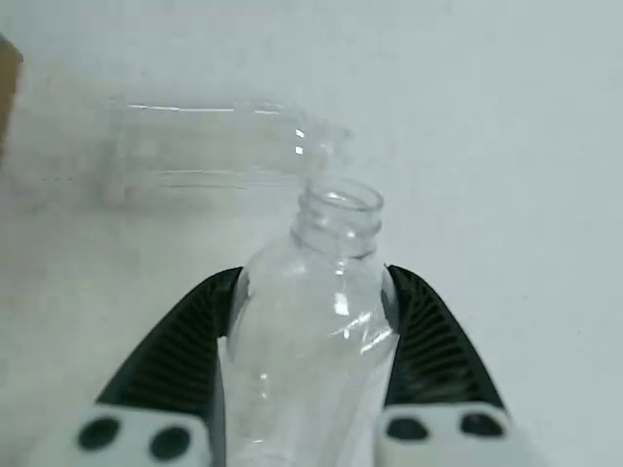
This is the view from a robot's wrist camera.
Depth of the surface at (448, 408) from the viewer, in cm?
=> It's roughly 8.0 cm from the lens.
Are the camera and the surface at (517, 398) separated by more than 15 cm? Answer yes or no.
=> Yes
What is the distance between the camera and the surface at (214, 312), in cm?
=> The camera is 11.2 cm from the surface at (214, 312).
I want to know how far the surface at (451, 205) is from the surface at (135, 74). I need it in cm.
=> Roughly 18.8 cm.
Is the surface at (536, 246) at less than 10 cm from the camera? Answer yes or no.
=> No
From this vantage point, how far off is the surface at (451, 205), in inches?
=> 9.9 in.
